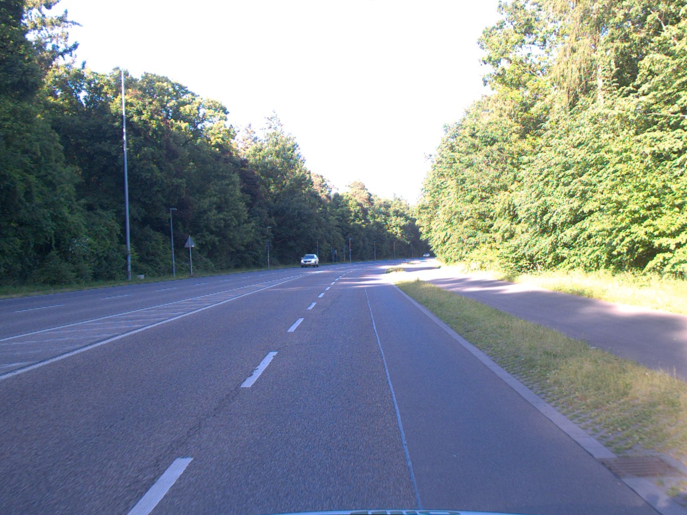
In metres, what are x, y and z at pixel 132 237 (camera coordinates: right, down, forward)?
(-15.96, -1.41, 53.18)

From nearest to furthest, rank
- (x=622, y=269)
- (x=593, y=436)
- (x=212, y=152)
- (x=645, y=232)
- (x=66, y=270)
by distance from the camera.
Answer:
(x=593, y=436) < (x=645, y=232) < (x=622, y=269) < (x=66, y=270) < (x=212, y=152)

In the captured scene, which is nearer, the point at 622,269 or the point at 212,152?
the point at 622,269

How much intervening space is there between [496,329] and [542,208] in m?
17.0

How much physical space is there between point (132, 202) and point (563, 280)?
117 ft

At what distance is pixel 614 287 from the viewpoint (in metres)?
22.0

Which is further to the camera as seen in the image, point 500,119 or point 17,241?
point 500,119

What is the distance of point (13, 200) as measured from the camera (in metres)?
36.7

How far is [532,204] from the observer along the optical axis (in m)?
30.1

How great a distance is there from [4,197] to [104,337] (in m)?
25.7

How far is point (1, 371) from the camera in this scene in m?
9.78

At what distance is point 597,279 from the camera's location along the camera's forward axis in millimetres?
26071

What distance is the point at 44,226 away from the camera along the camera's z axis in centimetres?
3692

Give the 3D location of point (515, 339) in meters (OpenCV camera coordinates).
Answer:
(3.11, 1.41, 12.40)

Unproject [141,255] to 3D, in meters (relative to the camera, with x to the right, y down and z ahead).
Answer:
(-15.44, -0.17, 53.81)

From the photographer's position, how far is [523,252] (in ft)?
112

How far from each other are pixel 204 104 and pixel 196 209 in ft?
36.5

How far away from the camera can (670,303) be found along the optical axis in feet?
57.1

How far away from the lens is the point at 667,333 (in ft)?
41.8

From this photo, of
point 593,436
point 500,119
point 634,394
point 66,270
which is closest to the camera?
point 593,436

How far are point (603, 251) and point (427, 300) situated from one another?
24.8 feet

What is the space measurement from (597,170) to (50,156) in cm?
3236
